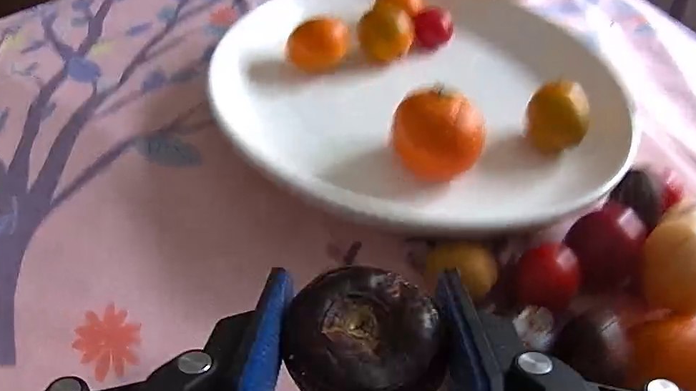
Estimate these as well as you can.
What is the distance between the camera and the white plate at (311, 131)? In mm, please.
238 mm

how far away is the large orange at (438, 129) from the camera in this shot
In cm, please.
19.3 cm

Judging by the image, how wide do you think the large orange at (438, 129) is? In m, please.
0.044 m

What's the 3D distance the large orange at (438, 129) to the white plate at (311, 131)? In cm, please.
7.6 cm

